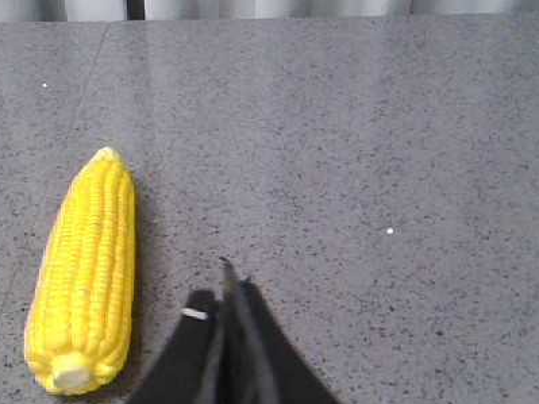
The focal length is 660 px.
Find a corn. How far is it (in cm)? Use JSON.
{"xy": [79, 320], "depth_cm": 30.2}
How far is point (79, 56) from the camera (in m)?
0.63
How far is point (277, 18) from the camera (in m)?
0.69
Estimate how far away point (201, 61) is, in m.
0.62
